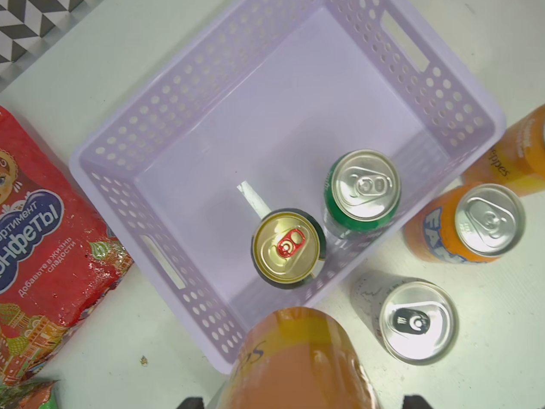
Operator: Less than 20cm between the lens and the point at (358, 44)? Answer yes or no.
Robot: no
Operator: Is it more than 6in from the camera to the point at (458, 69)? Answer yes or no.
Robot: yes
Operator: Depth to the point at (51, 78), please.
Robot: 42.1cm
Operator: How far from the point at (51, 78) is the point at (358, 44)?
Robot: 40.2cm
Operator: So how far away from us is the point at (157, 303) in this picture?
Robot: 35.3cm
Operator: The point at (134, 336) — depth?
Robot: 35.0cm
